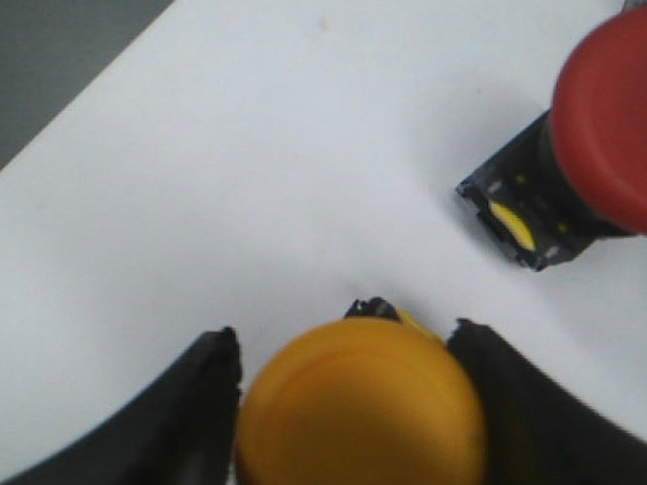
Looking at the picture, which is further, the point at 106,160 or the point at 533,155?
the point at 106,160

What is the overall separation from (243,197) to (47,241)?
0.054 metres

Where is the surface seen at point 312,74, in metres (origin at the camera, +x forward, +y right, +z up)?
(0.174, -0.003, 0.047)

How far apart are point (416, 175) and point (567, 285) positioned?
51 millimetres

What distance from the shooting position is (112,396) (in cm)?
16.7

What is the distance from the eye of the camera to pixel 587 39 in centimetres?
9.9

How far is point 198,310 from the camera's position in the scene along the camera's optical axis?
0.554 feet

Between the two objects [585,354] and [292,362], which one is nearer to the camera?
[292,362]

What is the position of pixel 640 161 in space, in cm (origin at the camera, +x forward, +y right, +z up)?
(9.4, 4.9, 1.2)

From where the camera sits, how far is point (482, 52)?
6.83 inches

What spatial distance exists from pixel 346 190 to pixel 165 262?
0.053m

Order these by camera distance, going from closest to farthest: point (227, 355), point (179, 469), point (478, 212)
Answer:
point (179, 469) < point (227, 355) < point (478, 212)

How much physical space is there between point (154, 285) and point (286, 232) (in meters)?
0.038

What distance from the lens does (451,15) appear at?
175mm

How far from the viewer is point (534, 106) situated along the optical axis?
17.2 cm

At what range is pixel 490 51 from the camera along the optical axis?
0.569 feet

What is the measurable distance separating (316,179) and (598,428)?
106mm

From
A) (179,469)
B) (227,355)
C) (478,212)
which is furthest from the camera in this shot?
(478,212)

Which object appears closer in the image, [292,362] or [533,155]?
[292,362]

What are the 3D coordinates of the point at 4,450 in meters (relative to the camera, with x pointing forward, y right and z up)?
(0.167, -0.084, -0.054)

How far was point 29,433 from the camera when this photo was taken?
0.548 ft

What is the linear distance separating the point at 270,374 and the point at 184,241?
0.267 ft

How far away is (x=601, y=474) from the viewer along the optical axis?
0.070 m
